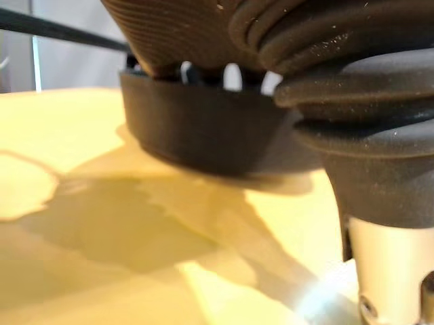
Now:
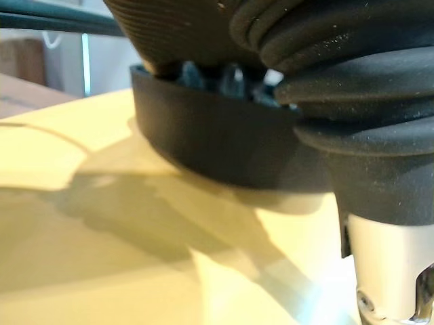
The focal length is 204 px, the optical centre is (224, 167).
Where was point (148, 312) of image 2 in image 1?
out of view
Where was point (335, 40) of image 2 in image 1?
on the gripper
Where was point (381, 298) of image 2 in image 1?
on the gripper
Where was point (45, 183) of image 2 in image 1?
out of view
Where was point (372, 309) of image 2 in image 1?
on the gripper
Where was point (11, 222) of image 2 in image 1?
out of view
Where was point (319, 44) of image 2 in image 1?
on the gripper
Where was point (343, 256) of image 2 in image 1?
on the gripper
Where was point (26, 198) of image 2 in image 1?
out of view
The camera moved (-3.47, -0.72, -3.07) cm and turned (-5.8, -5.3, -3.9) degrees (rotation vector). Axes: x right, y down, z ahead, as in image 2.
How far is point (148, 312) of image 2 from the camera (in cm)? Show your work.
In image 1: out of view, so can't triangulate
Depth: about 6.7 cm
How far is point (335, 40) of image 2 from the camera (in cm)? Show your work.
In image 1: it moves with the camera, so can't triangulate
Depth: about 4.2 cm
